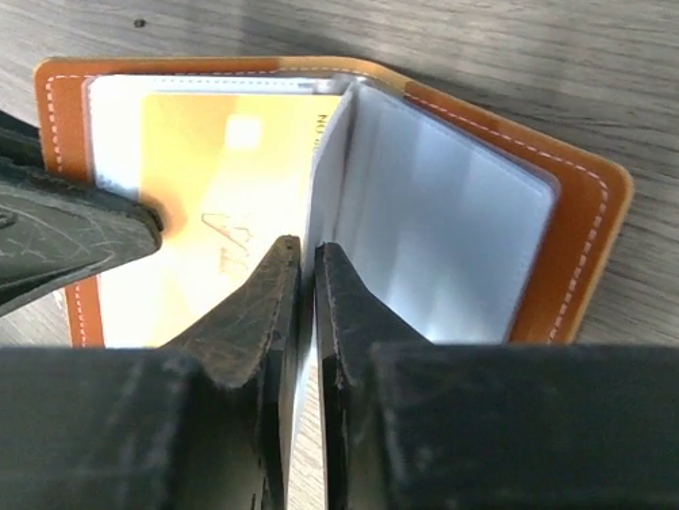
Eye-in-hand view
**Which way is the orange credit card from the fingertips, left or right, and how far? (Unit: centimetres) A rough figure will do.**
Roughly 2 centimetres left.

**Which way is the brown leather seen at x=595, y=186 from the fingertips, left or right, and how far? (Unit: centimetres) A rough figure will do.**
Roughly 6 centimetres right.

